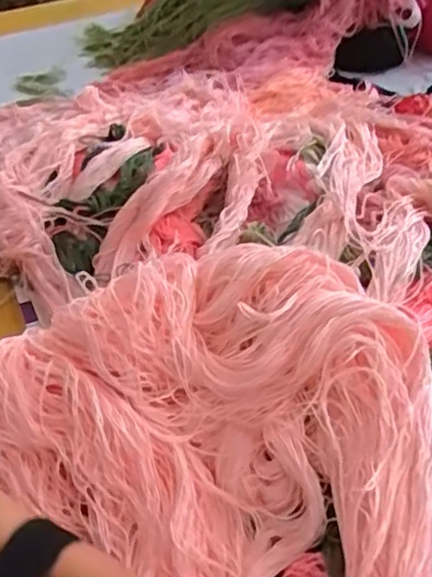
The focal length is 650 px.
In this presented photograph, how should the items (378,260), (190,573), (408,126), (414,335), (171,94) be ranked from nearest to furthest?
(190,573)
(414,335)
(378,260)
(408,126)
(171,94)

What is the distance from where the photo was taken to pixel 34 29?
0.908 m

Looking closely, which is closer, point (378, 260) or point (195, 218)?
point (378, 260)

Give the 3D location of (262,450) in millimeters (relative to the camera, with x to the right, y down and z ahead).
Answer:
(26, 92, 362)

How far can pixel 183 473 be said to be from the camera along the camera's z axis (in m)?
0.355

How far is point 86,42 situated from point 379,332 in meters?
0.652

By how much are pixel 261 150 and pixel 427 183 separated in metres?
0.125

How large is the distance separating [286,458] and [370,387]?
0.059 m

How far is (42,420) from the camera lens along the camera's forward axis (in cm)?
37.8

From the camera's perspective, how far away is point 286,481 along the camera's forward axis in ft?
1.168

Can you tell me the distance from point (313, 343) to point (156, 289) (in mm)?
102

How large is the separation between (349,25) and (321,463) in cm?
58.5

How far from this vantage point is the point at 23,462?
0.381m

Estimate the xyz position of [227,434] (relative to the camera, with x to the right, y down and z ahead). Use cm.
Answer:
(0.7, 8.5, 37.3)

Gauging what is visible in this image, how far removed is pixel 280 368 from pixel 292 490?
0.069 metres

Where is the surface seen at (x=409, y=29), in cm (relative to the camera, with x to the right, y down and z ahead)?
(21.8, -29.0, 77.7)

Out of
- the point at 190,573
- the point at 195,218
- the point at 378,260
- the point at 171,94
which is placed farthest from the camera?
the point at 171,94

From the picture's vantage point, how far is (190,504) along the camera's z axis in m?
0.349

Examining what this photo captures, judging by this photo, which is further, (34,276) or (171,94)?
(171,94)

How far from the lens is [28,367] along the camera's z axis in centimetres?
39.5

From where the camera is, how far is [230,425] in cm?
37.3

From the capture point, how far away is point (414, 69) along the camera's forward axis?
789mm
